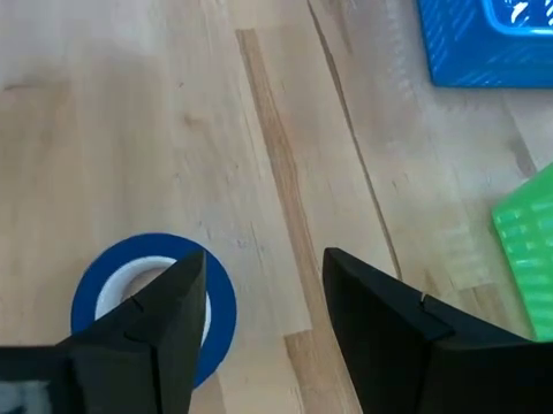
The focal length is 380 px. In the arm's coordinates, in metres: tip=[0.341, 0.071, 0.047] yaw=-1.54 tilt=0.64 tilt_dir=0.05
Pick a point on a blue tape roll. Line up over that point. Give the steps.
Blue tape roll: at (221, 304)
Going straight down, the gripper lands at: (263, 284)
Gap right in the picture ≈ -0.017 m
Gap up in the picture ≈ -0.008 m
Picture right, in the arm's axes = (cos(yaw), sin(yaw)) = (cos(-1.54), sin(-1.54)) = (0.031, -1.000)
Picture up, in the arm's axes = (-sin(yaw), cos(yaw)) = (1.000, 0.031)
Move = gap right · picture right + gap up · picture up = -0.017 · (0.031, -1.000) + (-0.008) · (1.000, 0.031) = (-0.009, 0.017) m
New position = tip + move = (0.341, 0.071) + (-0.009, 0.017) = (0.332, 0.088) m
Distance to move = √((-0.009)² + 0.017²) = 0.019 m
Lined up already (within 0.02 m)? 0.019 < 0.02, so yes
